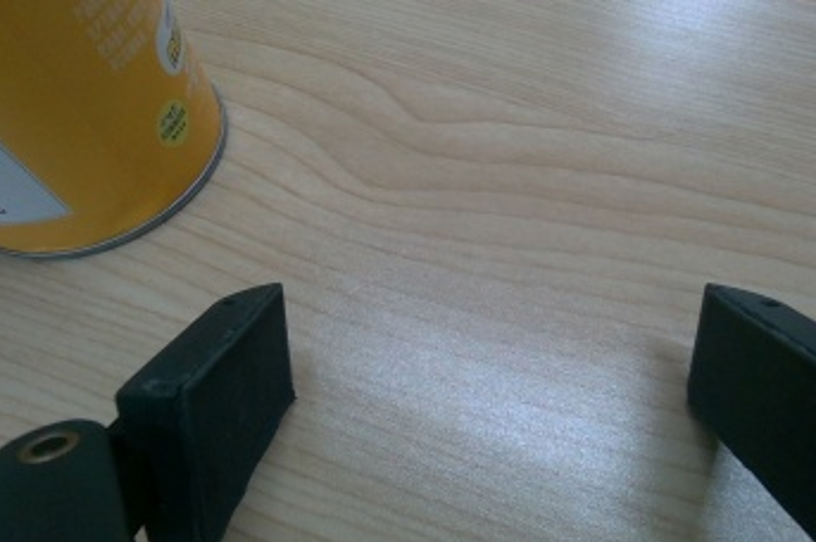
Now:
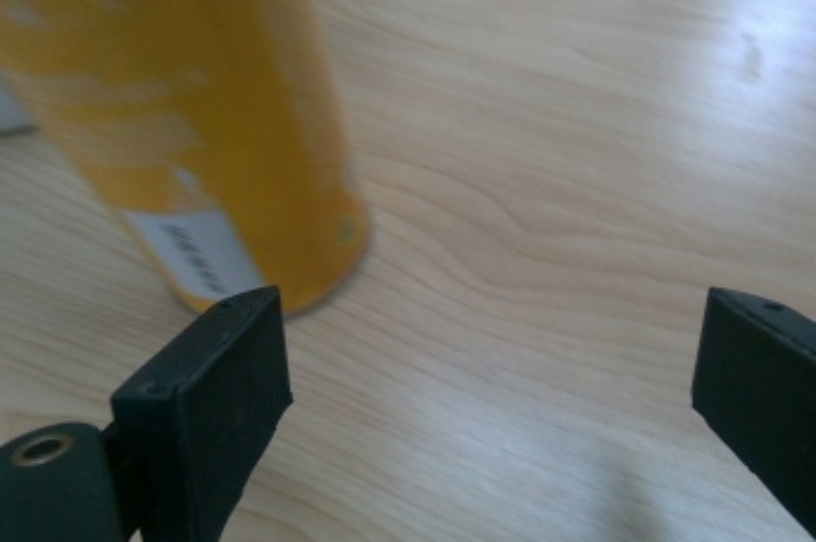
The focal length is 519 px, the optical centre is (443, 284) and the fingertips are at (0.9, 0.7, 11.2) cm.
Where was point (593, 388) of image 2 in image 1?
[498, 303]
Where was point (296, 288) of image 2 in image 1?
[120, 206]
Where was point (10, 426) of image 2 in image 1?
out of view
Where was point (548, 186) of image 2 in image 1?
[447, 67]
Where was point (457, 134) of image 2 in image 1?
[336, 10]
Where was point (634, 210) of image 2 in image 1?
[550, 91]
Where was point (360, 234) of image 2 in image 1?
[210, 134]
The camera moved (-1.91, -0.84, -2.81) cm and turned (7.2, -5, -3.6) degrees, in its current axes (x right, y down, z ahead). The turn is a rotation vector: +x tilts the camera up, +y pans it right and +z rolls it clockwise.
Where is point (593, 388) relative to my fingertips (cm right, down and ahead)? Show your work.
Same point in image 1: (498, 303)
Lens distortion: small
Corrected for the turn = (498, 303) rotated by (-7.2, 5, 3.6) degrees = (542, 375)
Disparity in x = 542 - 593 = -51 px
Pixels from centre = 542 - 443 = 99 px
Depth = (focal length · move right - pixels from centre · move ahead) / disparity = (519 · (-1.91) - 99 · (-2.81)) / (-51) = (-991.29 - (-278.19)) / (-51) = -713.1 / (-51) = 14.0 cm
Right of the camera = (x - centre x) · depth / focal length = (593 - 443) · 14.0 / 519 = 4.0 cm
Down from the camera = (y - centre y) · depth / focal length = (388 - 284) · 14.0 / 519 = 2.8 cm
Offset = (right, down, depth) - fingertips = (4.0, 2.8, 14.0) - (0.9, 0.7, 11.2) = (3.1, 2.1, 2.8) cm
Between the fingers? no
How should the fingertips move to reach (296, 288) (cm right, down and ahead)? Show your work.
Same point in image 1: (120, 206)
Lens distortion: small
Corrected for the turn = (120, 206) rotated by (-7.2, 5, 3.6) degrees = (186, 256)
Disparity in x = 186 - 296 = -110 px
Pixels from centre = 186 - 443 = -257 px
Depth = (focal length · move right - pixels from centre · move ahead) / disparity = (519 · (-1.91) - (-257) · (-2.81)) / (-110) = (-991.29 - 722.17) / (-110) = -1713.46 / (-110) = 15.6 cm
Right of the camera = (x - centre x) · depth / focal length = (296 - 443) · 15.6 / 519 = -4.4 cm
Down from the camera = (y - centre y) · depth / focal length = (288 - 284) · 15.6 / 519 = 0.1 cm
Offset = (right, down, depth) - fingertips = (-4.4, 0.1, 15.6) - (0.9, 0.7, 11.2) = (-5.3, -0.6, 4.4) cm
Between the fingers? no
